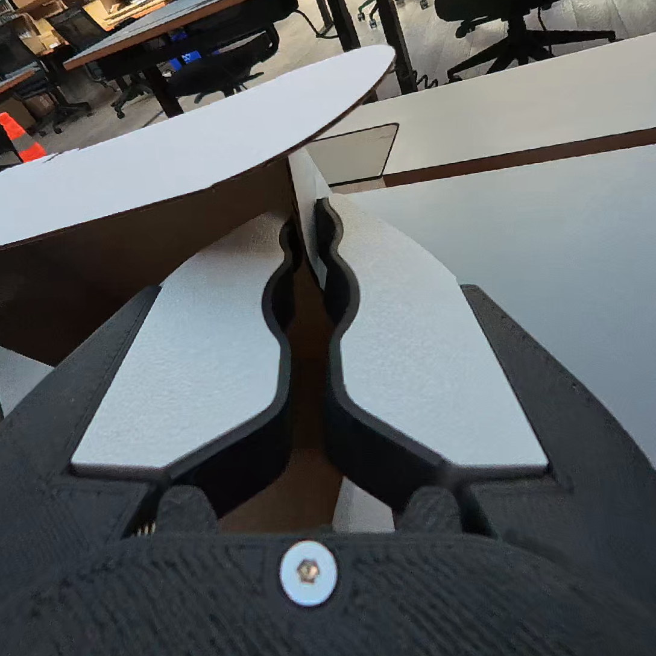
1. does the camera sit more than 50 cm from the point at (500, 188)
No
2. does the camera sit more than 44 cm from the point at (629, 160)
No
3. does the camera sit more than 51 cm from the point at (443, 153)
No
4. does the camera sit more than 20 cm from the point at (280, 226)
No
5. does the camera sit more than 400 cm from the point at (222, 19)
No
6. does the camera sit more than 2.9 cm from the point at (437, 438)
Yes
